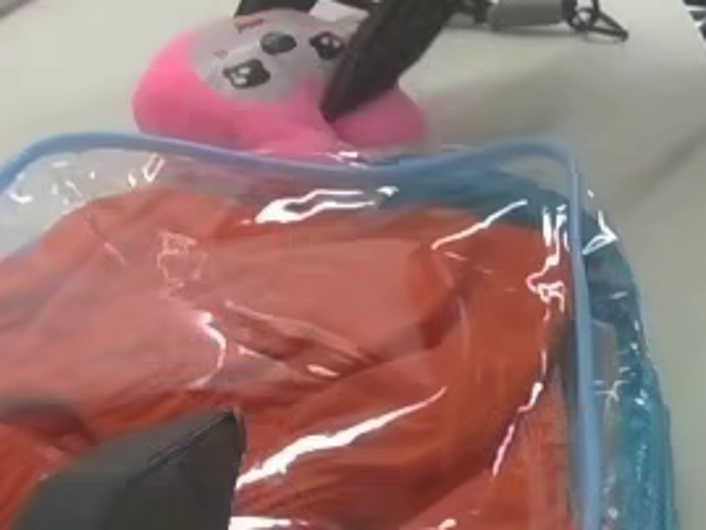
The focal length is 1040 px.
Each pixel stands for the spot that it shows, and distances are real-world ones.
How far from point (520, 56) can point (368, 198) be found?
0.25 metres

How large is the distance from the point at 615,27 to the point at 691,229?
0.22 m

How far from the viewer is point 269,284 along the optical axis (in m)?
0.24

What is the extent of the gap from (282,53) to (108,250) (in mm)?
139

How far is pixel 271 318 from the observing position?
23.0cm

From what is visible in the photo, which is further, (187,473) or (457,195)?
(457,195)

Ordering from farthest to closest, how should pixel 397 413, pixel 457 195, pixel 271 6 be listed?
pixel 271 6 → pixel 457 195 → pixel 397 413

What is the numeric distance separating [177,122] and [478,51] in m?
0.20

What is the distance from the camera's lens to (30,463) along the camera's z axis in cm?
19.9

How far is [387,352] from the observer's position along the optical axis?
219mm

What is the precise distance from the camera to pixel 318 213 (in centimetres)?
28.2

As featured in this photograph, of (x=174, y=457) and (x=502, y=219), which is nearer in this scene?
(x=174, y=457)

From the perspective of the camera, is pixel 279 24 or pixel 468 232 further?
pixel 279 24

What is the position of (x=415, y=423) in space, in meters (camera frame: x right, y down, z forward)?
(0.013, 0.032, 0.204)

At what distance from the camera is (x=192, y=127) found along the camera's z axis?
0.37 m

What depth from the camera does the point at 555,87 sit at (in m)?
0.47

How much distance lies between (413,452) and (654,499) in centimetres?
5.0

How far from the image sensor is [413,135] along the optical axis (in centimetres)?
38.5

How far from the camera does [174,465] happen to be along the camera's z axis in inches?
3.29

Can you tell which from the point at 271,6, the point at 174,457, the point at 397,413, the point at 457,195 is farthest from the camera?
the point at 271,6

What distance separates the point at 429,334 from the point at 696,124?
25.7 cm

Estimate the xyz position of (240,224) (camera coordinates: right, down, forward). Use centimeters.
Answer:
(-2.9, -1.0, 27.7)

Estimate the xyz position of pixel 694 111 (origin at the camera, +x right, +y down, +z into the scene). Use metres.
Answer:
(0.149, -0.068, 0.446)
